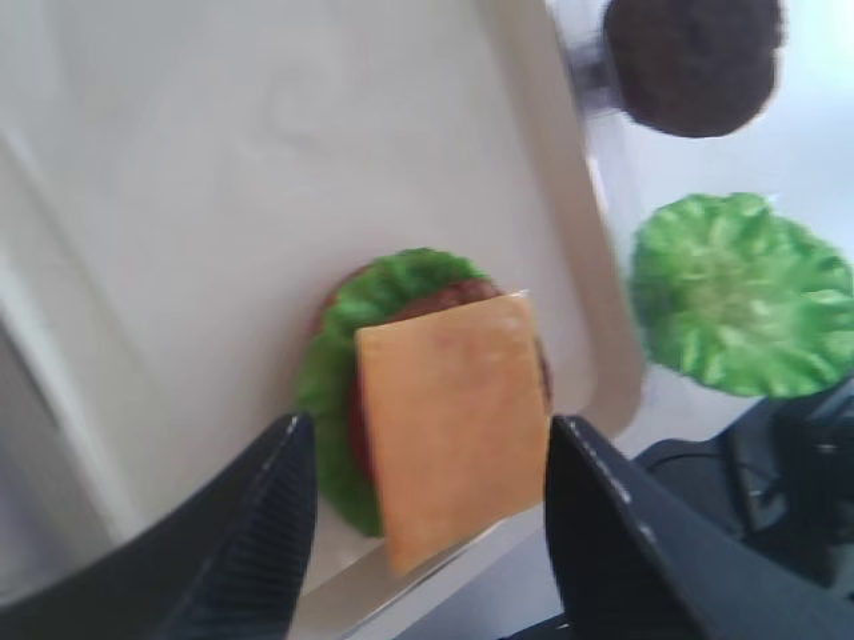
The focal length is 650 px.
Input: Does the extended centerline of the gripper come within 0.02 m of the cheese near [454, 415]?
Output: No.
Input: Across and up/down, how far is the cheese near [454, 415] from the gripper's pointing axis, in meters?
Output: right by 0.008, then down by 0.047
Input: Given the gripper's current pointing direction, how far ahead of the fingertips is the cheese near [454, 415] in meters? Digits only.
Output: 0.083
